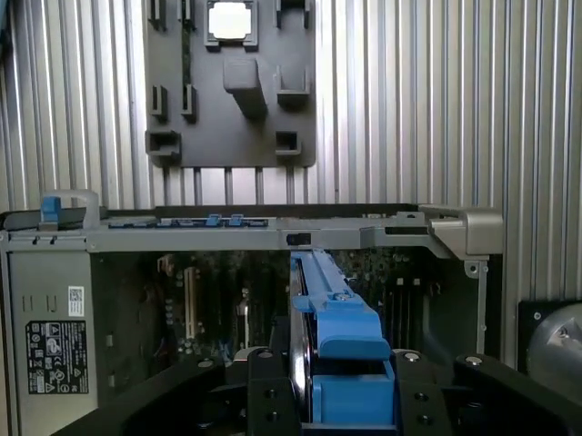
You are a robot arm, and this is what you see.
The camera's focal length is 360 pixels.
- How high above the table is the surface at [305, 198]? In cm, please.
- ~0.0 centimeters
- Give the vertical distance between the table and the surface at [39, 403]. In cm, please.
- ~16.3 centimeters
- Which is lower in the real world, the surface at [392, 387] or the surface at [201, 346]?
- The surface at [201, 346]
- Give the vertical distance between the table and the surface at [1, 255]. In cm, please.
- ~16.8 centimeters
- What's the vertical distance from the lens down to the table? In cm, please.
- ~45.7 centimeters
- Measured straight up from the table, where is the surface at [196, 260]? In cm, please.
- ~1.9 centimeters
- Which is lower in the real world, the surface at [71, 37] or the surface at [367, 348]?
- The surface at [71, 37]
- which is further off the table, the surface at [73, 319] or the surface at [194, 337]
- The surface at [73, 319]
